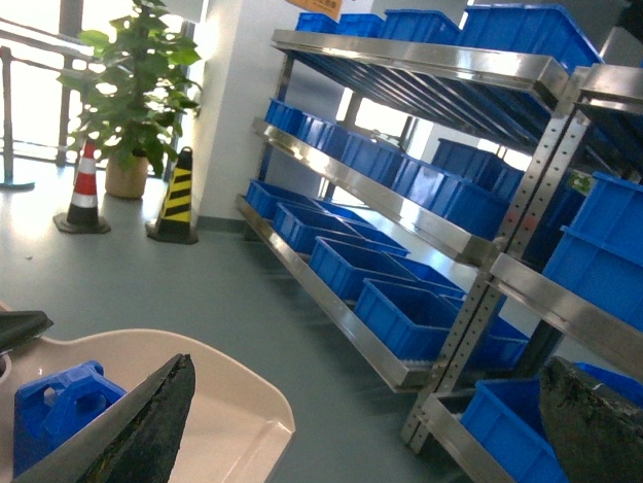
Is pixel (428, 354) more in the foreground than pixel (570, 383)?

No

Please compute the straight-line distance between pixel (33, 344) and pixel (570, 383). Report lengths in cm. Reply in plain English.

roughly 30 centimetres

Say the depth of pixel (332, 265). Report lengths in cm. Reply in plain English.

The depth is 202 centimetres.

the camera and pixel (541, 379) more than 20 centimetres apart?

No

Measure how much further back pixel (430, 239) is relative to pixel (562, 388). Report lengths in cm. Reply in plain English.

It's 137 centimetres deeper.

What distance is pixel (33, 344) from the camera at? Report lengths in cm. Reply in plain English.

The camera is 26 centimetres from pixel (33, 344).

